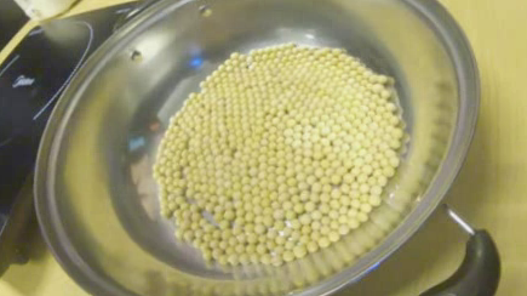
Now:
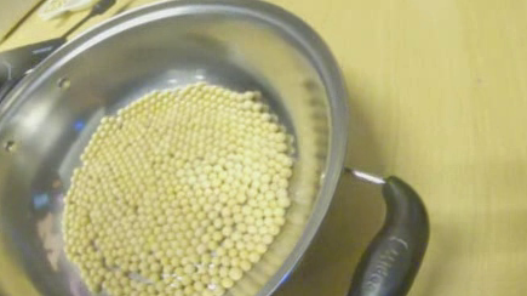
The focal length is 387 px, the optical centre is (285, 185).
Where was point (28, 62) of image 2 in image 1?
[114, 19]
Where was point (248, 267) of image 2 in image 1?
[358, 219]
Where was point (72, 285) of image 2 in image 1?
[164, 230]
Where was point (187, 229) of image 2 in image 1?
[291, 182]
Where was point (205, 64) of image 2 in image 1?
[315, 24]
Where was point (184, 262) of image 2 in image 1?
[288, 214]
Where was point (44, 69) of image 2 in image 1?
[136, 24]
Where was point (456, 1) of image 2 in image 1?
out of view
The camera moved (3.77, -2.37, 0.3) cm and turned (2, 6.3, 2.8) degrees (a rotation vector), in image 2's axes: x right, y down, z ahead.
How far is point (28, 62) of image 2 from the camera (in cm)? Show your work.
Match in image 1: (114, 19)
Lens distortion: too large to triangulate
Depth by eye ≈ 31.1 cm
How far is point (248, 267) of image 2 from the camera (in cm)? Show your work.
Match in image 1: (358, 219)
Lens distortion: too large to triangulate
Depth by eye ≈ 20.8 cm
